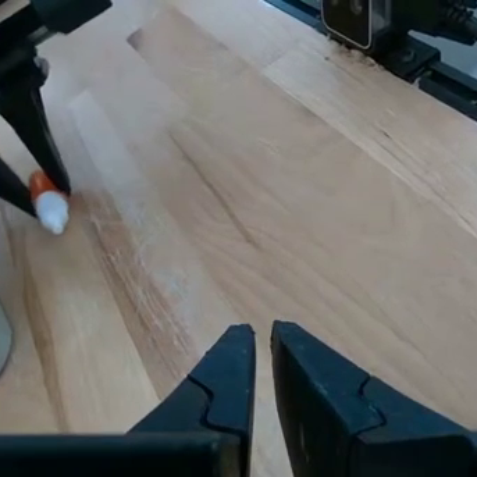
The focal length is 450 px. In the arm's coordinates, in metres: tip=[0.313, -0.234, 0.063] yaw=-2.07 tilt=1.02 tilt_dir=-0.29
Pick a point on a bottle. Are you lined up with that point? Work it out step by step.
Bottle: pixel (47, 202)
Where the gripper would land if lowered straight down: (305, 415)
Gap right in the picture ~ -0.130 m
Gap up in the picture ~ 0.128 m
Picture right, in the arm's axes = (cos(yaw), sin(yaw)) = (cos(-2.07), sin(-2.07)) = (-0.479, -0.878)
Picture up, in the arm's axes = (-sin(yaw), cos(yaw)) = (0.878, -0.479)
Move = gap right * picture right + gap up * picture up = -0.130 * (-0.479, -0.878) + 0.128 * (0.878, -0.479) = (0.175, 0.053) m
New position = tip + move = (0.313, -0.234) + (0.175, 0.053) = (0.488, -0.181) m
Length of the move = sqrt(0.175**2 + 0.053**2) = 0.183 m
Lined up (within 0.02 m)? 0.183 >= 0.02, so no
